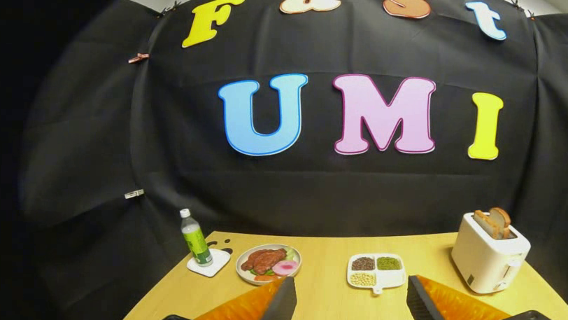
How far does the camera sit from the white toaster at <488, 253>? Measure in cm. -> 29.3 centimeters.
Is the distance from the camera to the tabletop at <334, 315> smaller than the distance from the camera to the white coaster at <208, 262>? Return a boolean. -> True
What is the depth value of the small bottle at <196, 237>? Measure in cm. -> 64.1 centimeters.
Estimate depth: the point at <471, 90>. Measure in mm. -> 588 millimeters.
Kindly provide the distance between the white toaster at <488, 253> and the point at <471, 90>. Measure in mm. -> 653 millimeters.
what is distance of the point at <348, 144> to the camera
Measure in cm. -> 72.5 centimeters.
